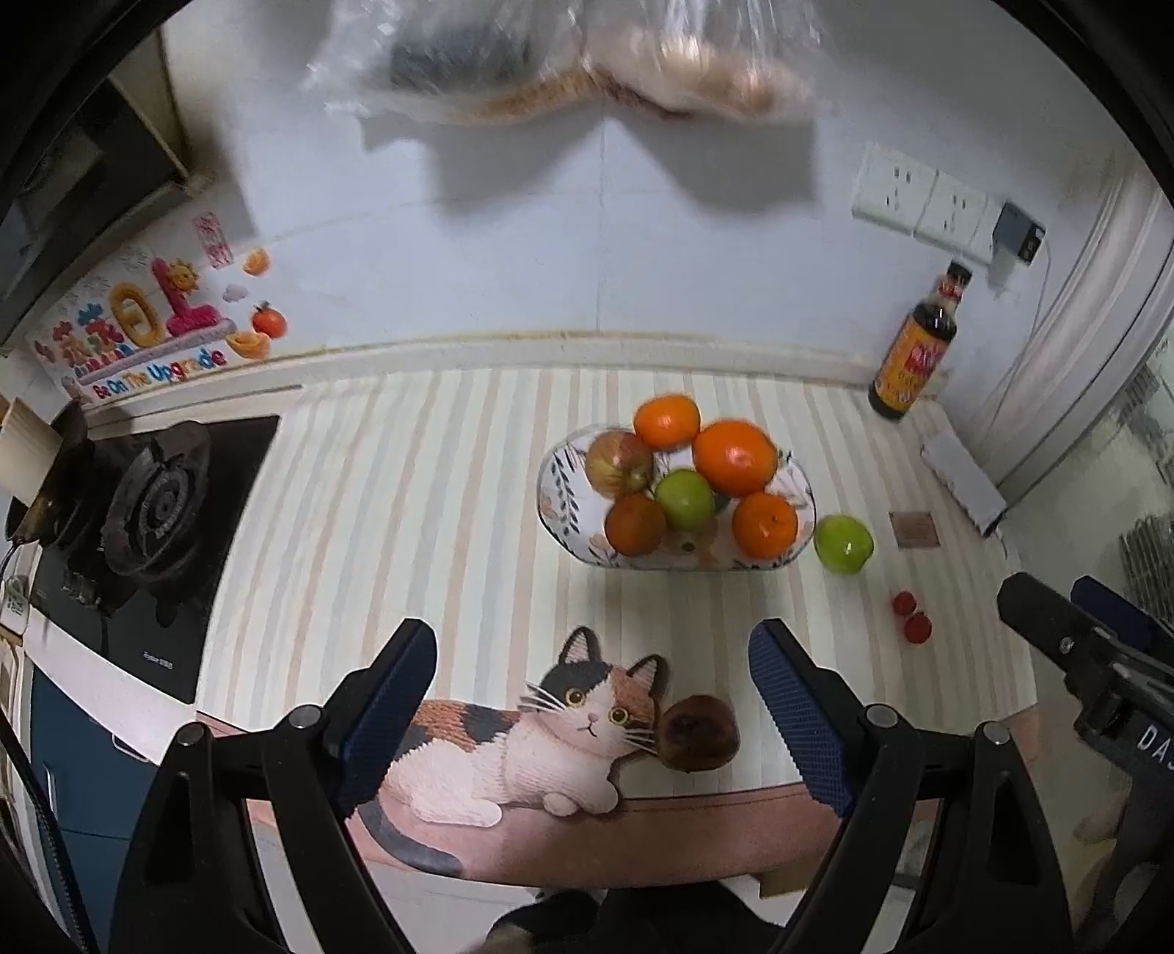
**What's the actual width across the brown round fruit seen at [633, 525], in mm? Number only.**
49

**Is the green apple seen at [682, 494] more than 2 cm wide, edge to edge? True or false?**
true

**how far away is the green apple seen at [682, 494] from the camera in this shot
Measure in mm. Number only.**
380

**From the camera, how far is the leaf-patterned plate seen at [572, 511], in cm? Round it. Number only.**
42

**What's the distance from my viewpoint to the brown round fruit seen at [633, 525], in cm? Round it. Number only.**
36

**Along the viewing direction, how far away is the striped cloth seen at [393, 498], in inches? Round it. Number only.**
17

